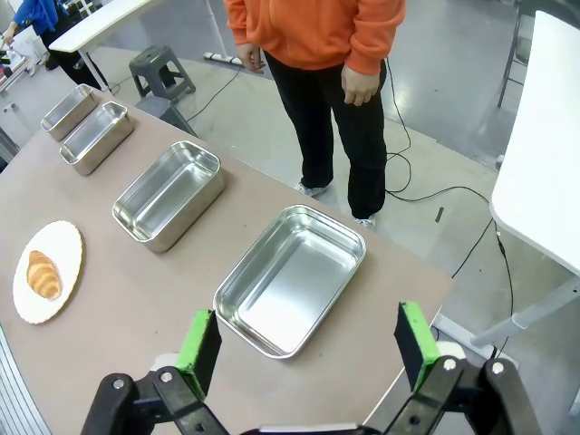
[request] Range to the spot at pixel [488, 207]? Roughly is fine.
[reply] 135 centimeters.
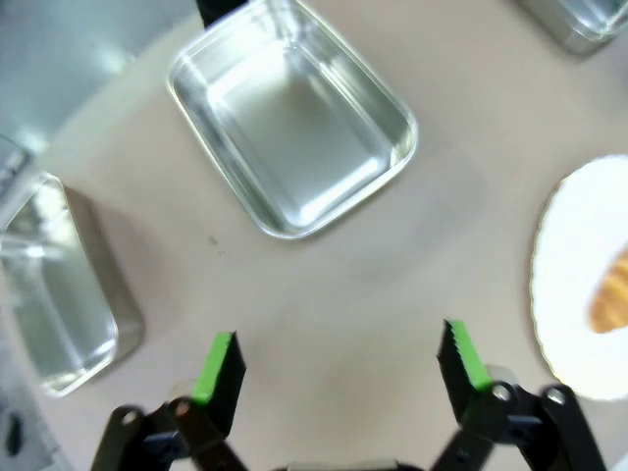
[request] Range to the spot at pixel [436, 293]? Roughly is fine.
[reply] 26 centimeters.
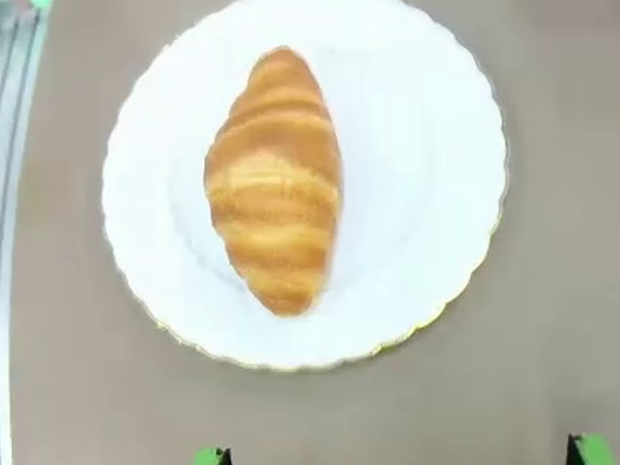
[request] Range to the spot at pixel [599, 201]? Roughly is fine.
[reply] 29 centimeters.
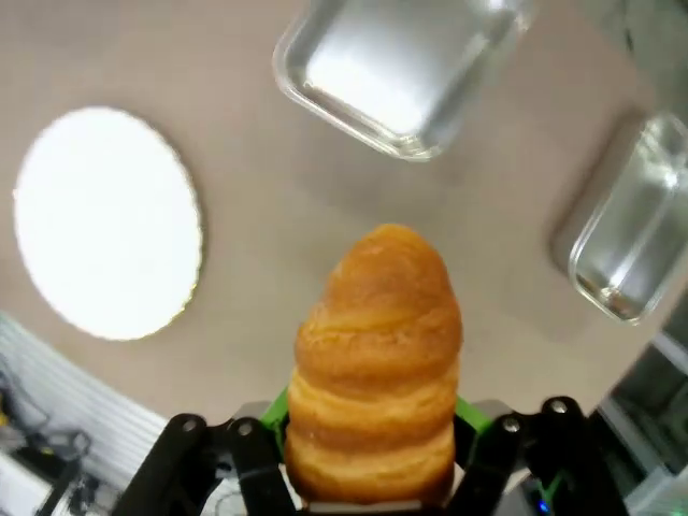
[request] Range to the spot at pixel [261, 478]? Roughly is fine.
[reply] 8 centimeters.
